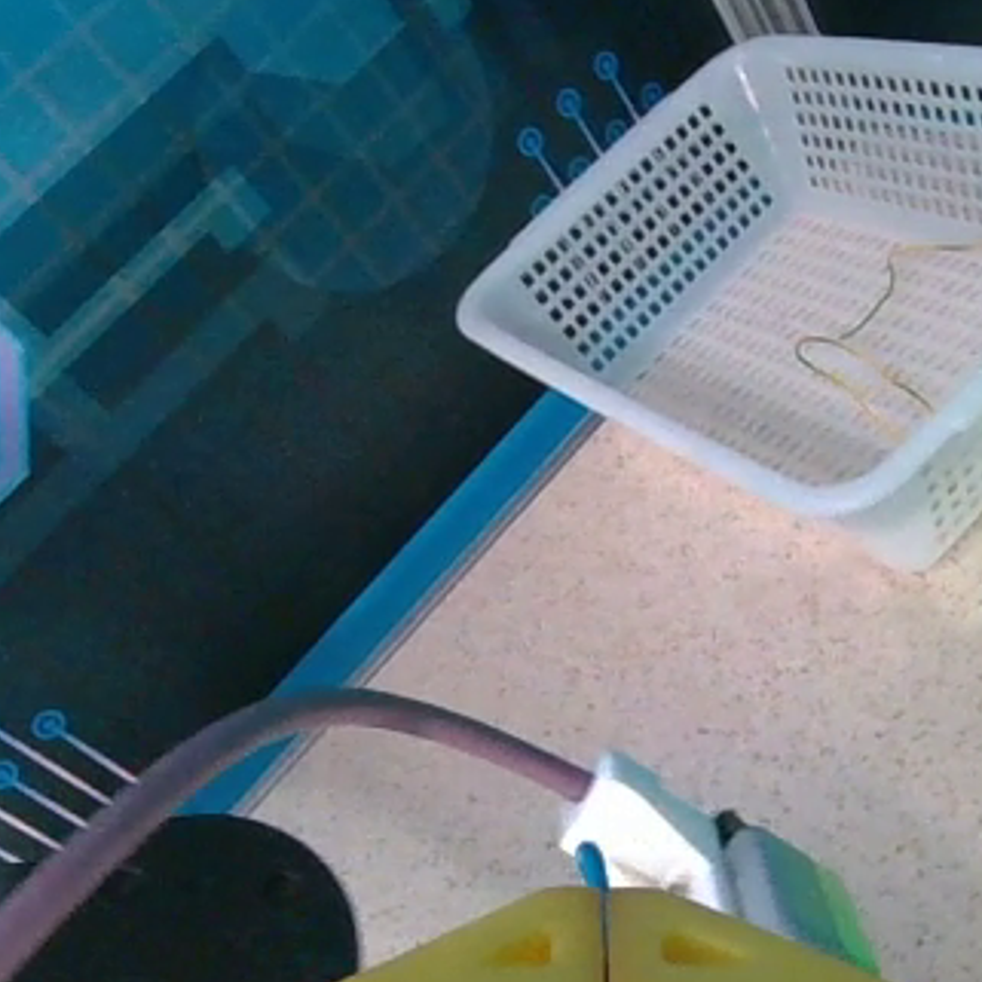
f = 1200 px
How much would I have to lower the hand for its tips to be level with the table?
0.347 m
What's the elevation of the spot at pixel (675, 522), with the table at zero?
0.000 m
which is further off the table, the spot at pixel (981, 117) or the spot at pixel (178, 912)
The spot at pixel (178, 912)
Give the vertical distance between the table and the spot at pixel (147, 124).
0.284 m
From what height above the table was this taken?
0.427 m
